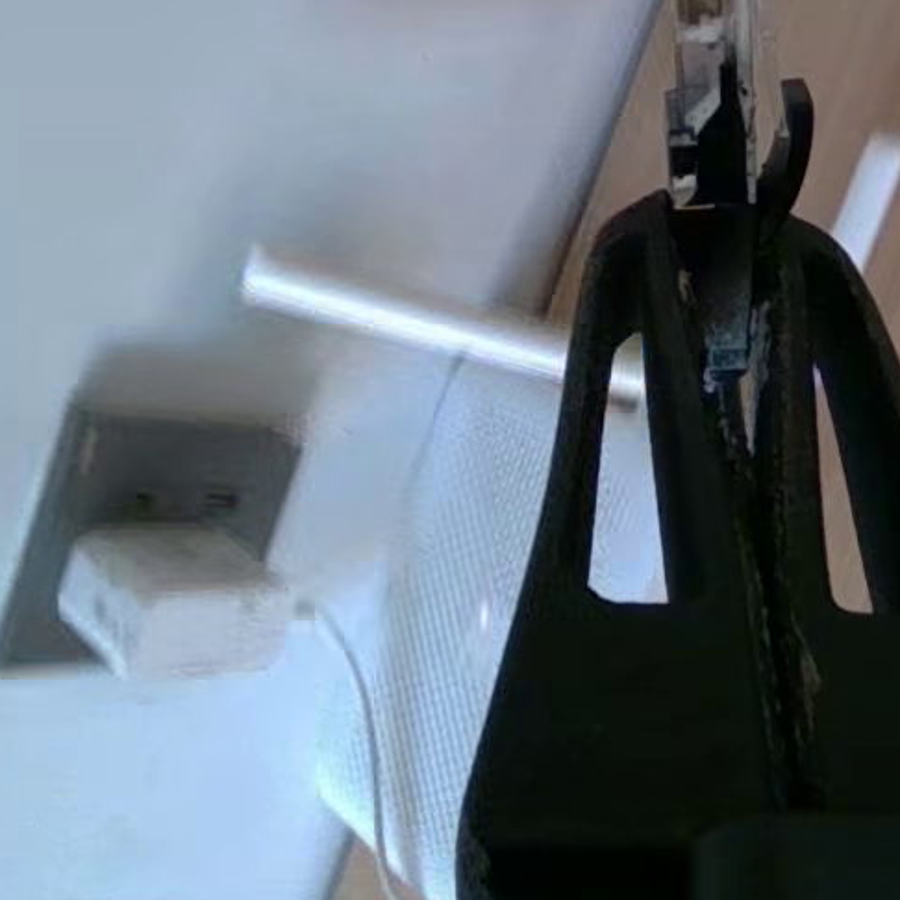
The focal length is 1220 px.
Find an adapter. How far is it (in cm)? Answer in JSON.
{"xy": [173, 600], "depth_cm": 36.9}
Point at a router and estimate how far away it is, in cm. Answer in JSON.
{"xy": [462, 541], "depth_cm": 46.8}
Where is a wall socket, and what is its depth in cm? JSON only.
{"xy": [80, 486], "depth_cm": 38.4}
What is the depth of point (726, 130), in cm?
11.7
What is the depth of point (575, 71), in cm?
47.6
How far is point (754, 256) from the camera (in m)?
0.118
